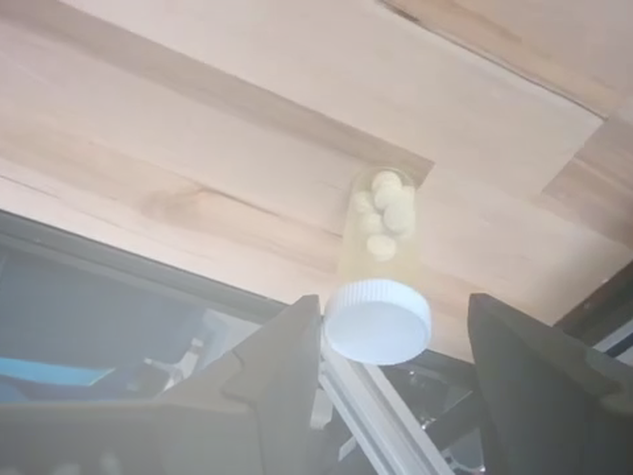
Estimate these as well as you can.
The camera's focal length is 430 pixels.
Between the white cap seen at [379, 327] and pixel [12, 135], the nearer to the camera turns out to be the white cap seen at [379, 327].
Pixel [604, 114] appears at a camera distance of 11.6 cm.
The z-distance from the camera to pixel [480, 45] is 11.1 cm.
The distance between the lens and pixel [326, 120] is 13.5 cm.
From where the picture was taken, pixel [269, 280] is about 19.3 cm away.
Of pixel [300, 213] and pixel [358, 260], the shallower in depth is pixel [358, 260].
